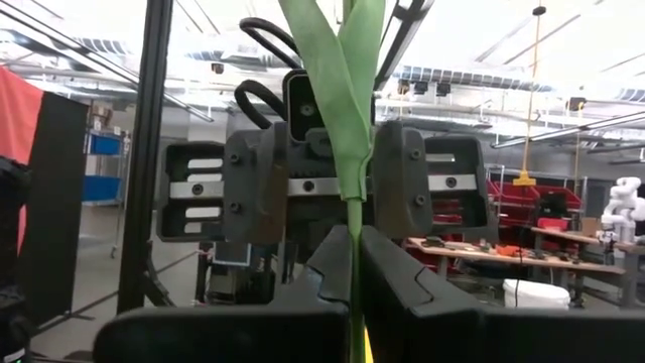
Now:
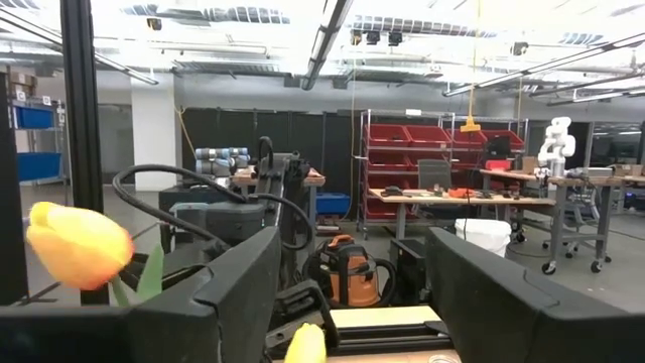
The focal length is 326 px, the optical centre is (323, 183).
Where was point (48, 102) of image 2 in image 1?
[118, 132]
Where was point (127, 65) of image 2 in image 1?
[189, 103]
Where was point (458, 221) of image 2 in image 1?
[507, 281]
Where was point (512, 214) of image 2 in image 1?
[570, 280]
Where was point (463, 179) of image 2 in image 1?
[511, 236]
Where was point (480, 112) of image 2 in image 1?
[532, 166]
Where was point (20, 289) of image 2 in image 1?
[65, 304]
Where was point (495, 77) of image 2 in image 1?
[549, 131]
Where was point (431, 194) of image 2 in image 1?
[477, 249]
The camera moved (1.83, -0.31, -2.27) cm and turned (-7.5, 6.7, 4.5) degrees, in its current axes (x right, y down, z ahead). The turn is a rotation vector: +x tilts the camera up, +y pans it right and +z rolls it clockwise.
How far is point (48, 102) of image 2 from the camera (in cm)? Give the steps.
In image 1: (118, 132)
Lens distortion: small
Without the rotation = (118, 132) rotated by (7.5, -6.7, -4.5) degrees = (48, 100)
Shift in y = 100 - 102 = -2 px, too small to triangulate
Depth ≈ 349.5 cm
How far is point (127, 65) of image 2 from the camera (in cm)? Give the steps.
In image 1: (189, 103)
Lens distortion: small
Without the rotation = (189, 103) rotated by (7.5, -6.7, -4.5) degrees = (127, 63)
Shift in y = 63 - 65 = -2 px, too small to triangulate
Depth ≈ 496.6 cm
